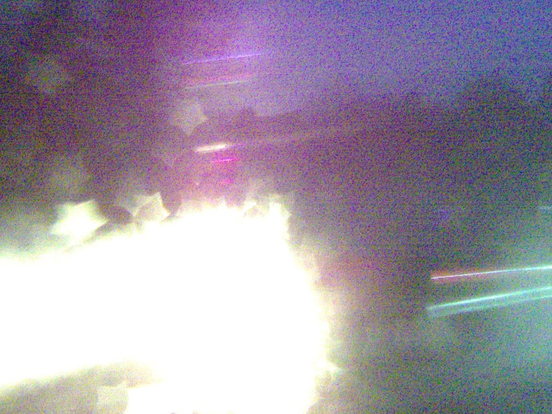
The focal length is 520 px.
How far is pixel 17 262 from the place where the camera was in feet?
34.7

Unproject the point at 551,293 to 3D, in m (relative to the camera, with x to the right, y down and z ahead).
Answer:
(2.63, 0.80, 5.25)

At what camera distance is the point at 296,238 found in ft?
16.5

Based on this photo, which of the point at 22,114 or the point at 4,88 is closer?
the point at 22,114

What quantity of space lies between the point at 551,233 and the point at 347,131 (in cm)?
4047

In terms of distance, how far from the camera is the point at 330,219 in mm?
5341

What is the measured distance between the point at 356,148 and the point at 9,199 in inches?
1840

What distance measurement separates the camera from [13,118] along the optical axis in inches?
593

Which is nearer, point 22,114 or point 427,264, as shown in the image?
point 427,264

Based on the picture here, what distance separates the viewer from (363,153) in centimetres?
5686

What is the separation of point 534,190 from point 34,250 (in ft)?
143

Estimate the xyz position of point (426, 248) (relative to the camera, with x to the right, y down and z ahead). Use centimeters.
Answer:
(138, 37, 493)

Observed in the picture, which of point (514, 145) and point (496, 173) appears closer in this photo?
point (496, 173)

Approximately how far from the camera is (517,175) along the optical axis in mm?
47259

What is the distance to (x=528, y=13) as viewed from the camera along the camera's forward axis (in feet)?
3.87

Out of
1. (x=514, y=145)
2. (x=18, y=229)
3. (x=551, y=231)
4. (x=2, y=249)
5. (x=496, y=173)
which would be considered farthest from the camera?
(x=514, y=145)

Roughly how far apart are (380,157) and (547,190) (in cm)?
1556

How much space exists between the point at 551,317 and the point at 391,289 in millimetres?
2390

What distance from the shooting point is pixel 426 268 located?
4.05m

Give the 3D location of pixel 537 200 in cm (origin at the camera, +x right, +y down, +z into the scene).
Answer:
(2182, -56, 4572)

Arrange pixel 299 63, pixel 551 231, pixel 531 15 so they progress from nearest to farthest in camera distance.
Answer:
pixel 531 15 → pixel 299 63 → pixel 551 231

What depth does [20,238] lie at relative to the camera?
13518mm

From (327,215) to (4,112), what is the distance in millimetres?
14776
